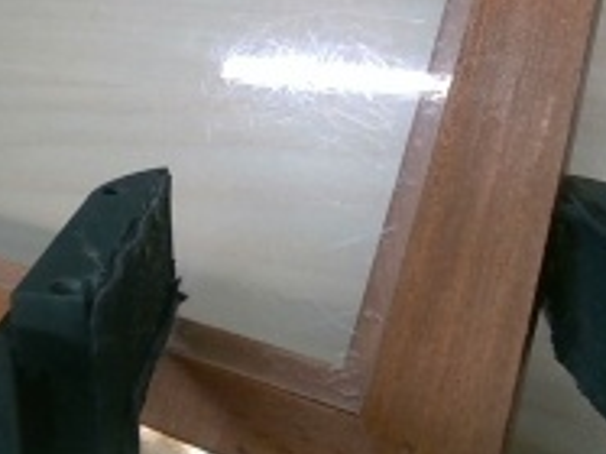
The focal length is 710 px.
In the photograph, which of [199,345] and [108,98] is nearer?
[199,345]

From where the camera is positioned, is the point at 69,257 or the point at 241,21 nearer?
the point at 69,257

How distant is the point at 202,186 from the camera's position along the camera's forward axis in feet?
0.58

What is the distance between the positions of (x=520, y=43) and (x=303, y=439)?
58 mm

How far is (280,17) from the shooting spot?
0.19 m

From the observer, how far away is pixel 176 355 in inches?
3.64

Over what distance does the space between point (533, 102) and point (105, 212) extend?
54 millimetres

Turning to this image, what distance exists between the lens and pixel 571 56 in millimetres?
87

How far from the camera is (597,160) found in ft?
0.48

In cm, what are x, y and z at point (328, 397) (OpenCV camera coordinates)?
(0.3, 2.0, 8.7)

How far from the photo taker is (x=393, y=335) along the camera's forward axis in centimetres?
8.5

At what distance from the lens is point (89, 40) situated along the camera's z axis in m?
0.21

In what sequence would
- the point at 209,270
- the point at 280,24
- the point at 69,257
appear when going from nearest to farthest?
the point at 69,257 < the point at 209,270 < the point at 280,24

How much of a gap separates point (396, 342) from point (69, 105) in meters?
0.15

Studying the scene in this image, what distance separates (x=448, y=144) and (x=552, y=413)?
0.221 ft

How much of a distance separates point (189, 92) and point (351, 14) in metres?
0.05

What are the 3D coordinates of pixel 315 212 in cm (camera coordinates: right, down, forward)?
(0.3, -0.4, 16.4)

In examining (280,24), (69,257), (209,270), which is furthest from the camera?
(280,24)

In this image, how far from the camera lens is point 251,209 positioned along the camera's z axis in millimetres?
170

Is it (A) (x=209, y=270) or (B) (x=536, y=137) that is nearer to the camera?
(B) (x=536, y=137)

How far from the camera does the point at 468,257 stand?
8.5 centimetres

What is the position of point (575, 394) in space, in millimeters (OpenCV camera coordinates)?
(50, 31, 132)

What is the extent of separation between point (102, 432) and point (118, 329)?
10mm
